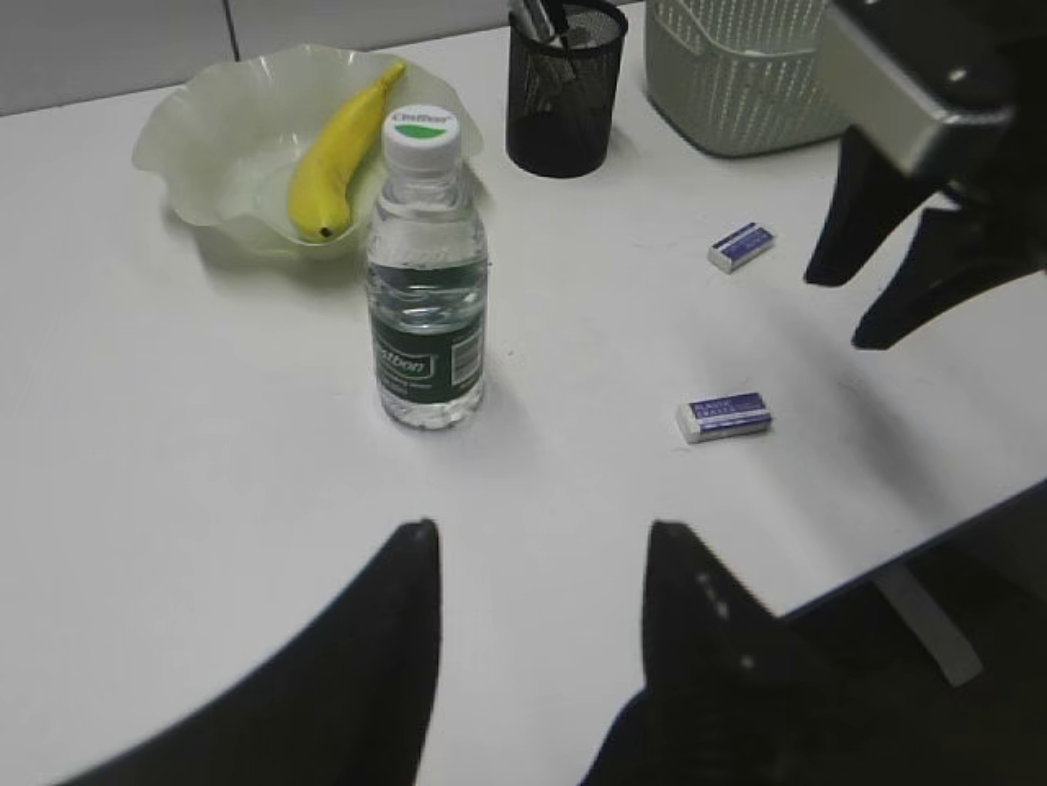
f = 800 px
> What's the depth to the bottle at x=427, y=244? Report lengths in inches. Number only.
14
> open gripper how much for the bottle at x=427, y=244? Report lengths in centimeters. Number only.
5
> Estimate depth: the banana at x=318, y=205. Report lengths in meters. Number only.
0.46
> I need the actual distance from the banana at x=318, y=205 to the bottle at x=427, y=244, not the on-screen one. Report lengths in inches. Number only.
6
